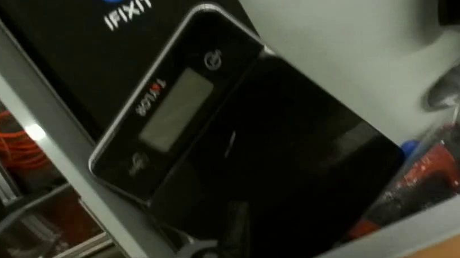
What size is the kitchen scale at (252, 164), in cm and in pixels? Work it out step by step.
Physical size ≈ 19.1 cm
Edge pixels: (142, 79), (346, 232)
Apparent size = √((346 - 142)² + (232 - 79)²) = 255 px
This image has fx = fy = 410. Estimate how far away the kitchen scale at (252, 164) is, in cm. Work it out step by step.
Depth = focal length · physical size / apparent size = 410 · 19.1 / 255 = 30.7 cm
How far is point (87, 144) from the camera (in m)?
0.30
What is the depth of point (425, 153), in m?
0.32
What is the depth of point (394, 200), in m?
0.32
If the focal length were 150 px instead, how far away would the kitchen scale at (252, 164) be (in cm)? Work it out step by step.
Depth = focal length · physical size / apparent size = 150 · 19.1 / 255 = 11.2 cm
